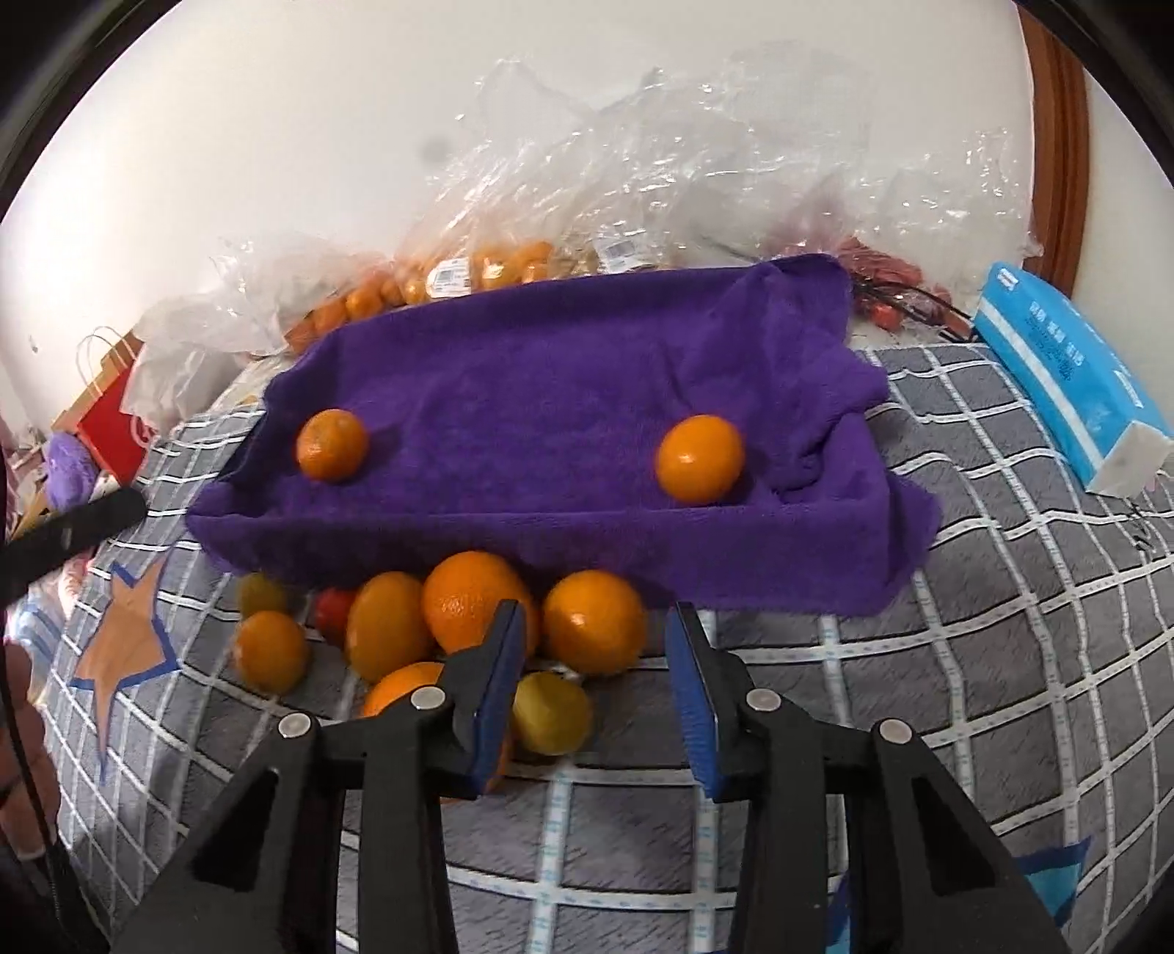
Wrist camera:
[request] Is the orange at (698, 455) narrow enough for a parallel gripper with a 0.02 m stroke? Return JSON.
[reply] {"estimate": false}
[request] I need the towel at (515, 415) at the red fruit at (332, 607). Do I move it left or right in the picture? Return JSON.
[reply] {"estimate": "left"}
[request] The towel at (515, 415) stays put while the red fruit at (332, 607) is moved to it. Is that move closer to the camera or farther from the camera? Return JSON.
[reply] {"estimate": "farther"}
